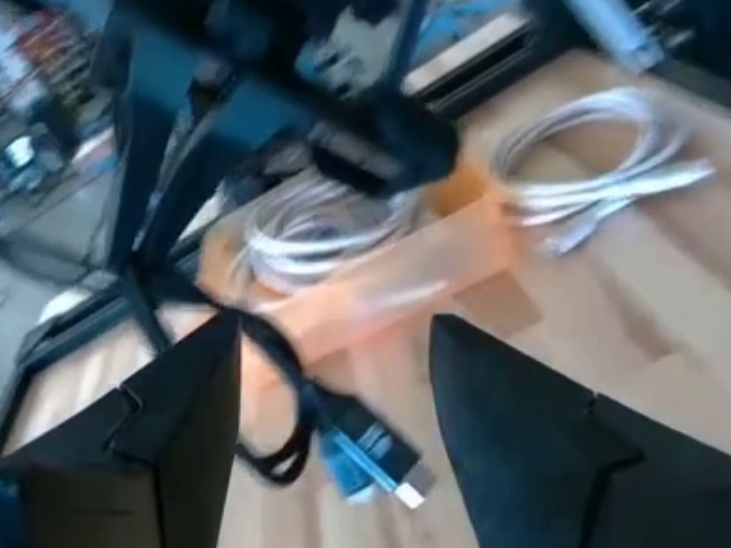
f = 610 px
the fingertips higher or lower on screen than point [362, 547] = higher
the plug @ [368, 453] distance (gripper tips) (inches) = 5.2
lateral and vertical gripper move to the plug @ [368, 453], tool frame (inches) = 0.8 right / 3.7 down
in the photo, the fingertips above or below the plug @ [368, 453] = above
